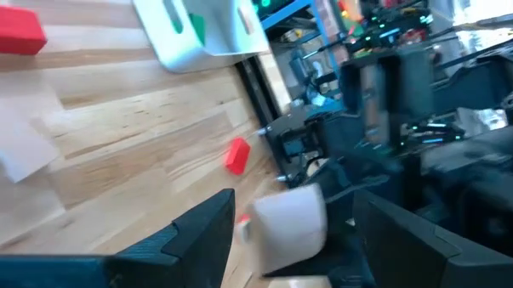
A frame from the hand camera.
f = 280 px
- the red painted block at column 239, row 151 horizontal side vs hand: left
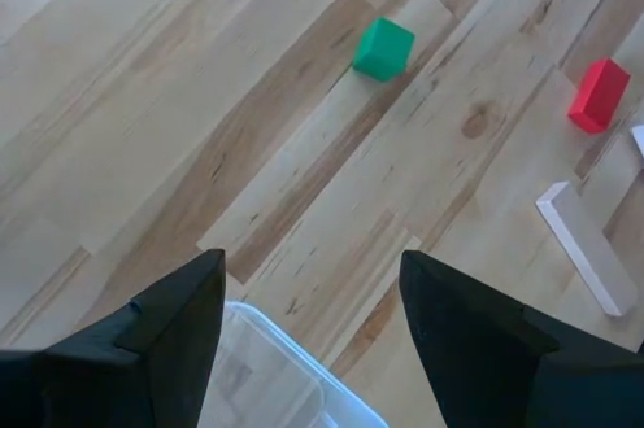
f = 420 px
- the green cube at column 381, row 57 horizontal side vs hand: right
